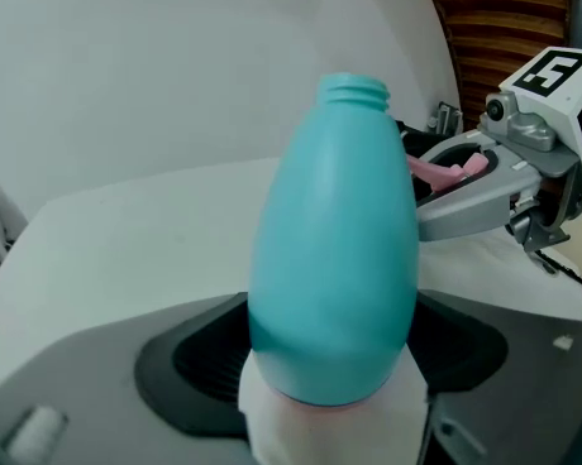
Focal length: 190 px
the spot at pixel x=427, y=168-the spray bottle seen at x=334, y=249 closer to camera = the spray bottle seen at x=334, y=249
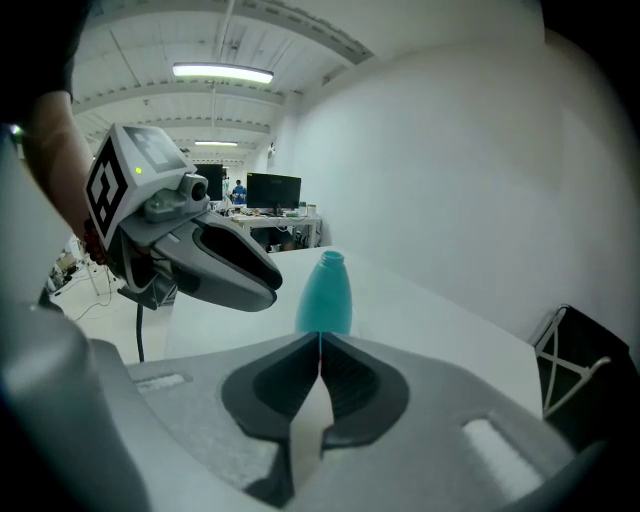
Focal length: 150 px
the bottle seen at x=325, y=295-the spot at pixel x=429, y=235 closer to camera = the bottle seen at x=325, y=295
